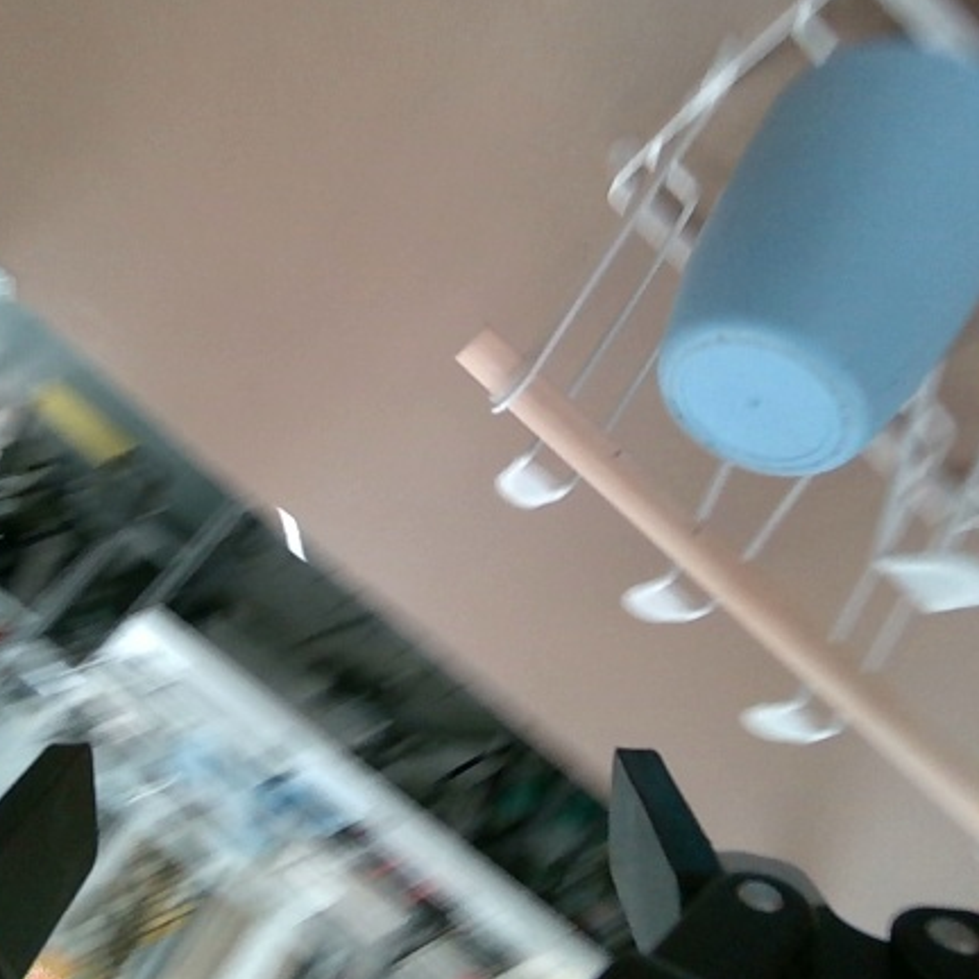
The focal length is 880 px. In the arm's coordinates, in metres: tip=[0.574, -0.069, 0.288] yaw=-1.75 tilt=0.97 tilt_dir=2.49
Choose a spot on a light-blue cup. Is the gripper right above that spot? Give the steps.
Light-blue cup: at (871, 209)
Spot straight below the gripper: (815, 98)
Gap right in the picture ≈ 0.035 m
Gap up in the picture ≈ 0.047 m, after correcting for the viewing angle (in raw pixels, the point is below the landing spot)
Picture right, in the arm's axes = (cos(yaw), sin(yaw)) = (cos(-1.75), sin(-1.75)) = (-0.178, -0.984)
Picture up, in the arm's axes = (-sin(yaw), cos(yaw)) = (0.984, -0.178)
Move = gap right × picture right + gap up × picture up = 0.035 × (-0.178, -0.984) + 0.047 × (0.984, -0.178) = (0.040, -0.043) m
Goal = tip + move = (0.574, -0.069) + (0.040, -0.043) = (0.614, -0.112) m
Length of the move = √(0.040² + (-0.043)²) = 0.059 m
Lined up (within 0.02 m)? 0.059 ≥ 0.02, so no
